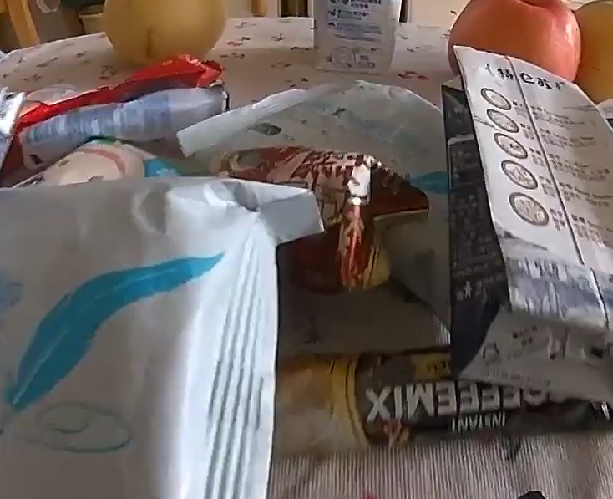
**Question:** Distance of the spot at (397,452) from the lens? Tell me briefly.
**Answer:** Relative to the camera, the spot at (397,452) sits at a depth of 117mm.

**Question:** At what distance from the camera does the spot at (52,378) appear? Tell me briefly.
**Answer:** From where the picture was taken, the spot at (52,378) is about 73mm away.

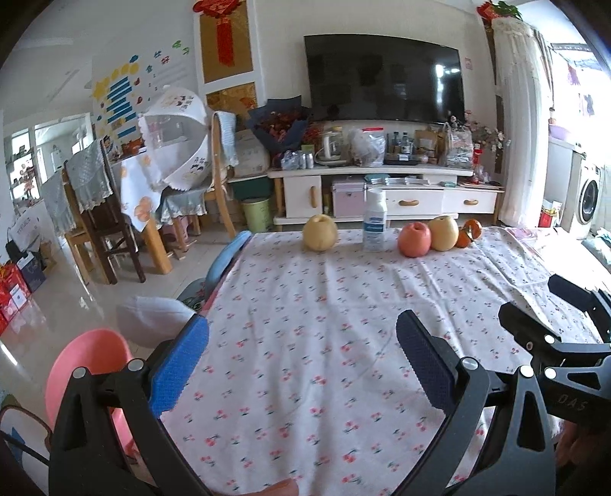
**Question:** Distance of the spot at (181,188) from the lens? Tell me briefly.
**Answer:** Relative to the camera, the spot at (181,188) sits at a depth of 1285mm.

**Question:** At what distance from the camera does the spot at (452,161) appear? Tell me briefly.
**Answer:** From where the picture was taken, the spot at (452,161) is about 1310mm away.

